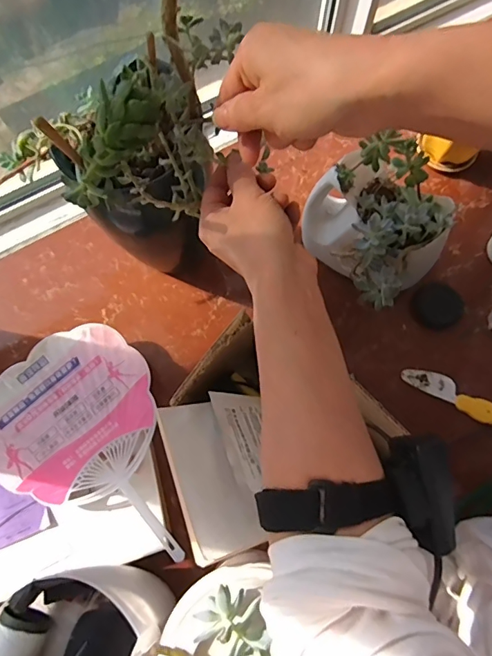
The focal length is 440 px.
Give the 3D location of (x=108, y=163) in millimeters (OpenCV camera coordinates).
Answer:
(-97, -116, 311)

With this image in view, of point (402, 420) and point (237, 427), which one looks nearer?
point (237, 427)

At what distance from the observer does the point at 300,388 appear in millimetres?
272

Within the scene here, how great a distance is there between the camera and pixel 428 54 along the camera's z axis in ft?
0.682

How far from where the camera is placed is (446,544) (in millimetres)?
275

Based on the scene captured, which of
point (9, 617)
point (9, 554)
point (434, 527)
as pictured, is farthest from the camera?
point (9, 554)

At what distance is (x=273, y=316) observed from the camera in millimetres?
287

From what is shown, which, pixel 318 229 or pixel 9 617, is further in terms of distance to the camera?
pixel 318 229

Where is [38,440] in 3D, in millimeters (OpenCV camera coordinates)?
(-245, 133, 521)

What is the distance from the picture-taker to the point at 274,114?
254mm

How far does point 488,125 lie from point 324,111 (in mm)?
82

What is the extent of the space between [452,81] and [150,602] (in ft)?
1.478

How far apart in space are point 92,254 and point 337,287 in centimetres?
34.6

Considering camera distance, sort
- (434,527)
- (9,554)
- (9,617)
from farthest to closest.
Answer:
(9,554)
(9,617)
(434,527)

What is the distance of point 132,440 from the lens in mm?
523

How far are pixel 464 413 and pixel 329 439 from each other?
38.0 cm

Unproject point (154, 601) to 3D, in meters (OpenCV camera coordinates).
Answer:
(-0.086, 0.256, 0.413)

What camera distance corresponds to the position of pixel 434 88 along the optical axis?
0.213m

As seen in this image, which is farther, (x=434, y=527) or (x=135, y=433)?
(x=135, y=433)

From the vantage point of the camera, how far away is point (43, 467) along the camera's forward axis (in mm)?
514

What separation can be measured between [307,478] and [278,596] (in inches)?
2.42

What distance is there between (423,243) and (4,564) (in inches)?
23.81

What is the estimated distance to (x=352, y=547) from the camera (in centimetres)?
23.0
